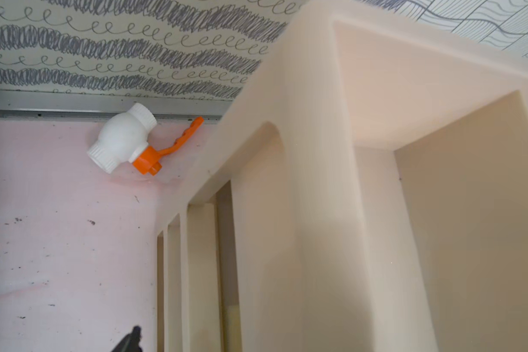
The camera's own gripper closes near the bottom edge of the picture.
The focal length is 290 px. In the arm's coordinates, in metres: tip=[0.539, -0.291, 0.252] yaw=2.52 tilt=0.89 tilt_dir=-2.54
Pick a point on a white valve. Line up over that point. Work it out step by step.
White valve: at (124, 136)
Spot straight below the gripper: (196, 330)
Error right in the image ≈ -0.049 m
Error up in the image ≈ 0.158 m
Image right, in the arm's axes = (cos(yaw), sin(yaw)) = (cos(2.52), sin(2.52)) = (-0.813, 0.582)
Image up, in the arm's axes = (-sin(yaw), cos(yaw)) = (-0.582, -0.813)
Move = error right × image right + error up × image up = -0.049 × (-0.813, 0.582) + 0.158 × (-0.582, -0.813) = (-0.052, -0.157) m
New position = tip + move = (0.539, -0.291) + (-0.052, -0.157) = (0.487, -0.448) m
Length of the move = √((-0.052)² + (-0.157)²) = 0.165 m
Already lined up (within 0.02 m)? 0.165 ≥ 0.02, so no
